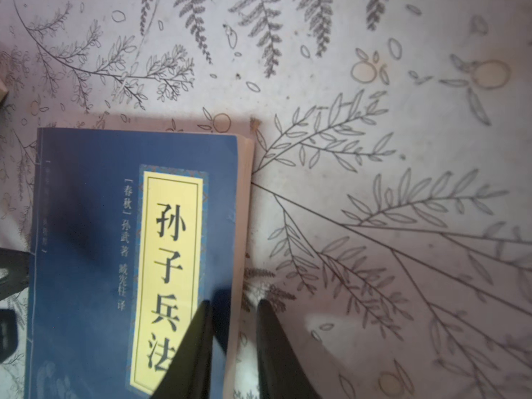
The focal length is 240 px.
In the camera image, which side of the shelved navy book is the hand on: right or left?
right
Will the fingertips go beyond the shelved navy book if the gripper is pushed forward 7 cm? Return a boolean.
true
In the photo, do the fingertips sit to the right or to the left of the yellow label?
right
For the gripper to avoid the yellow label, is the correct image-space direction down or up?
down
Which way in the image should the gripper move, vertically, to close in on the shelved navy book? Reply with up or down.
up
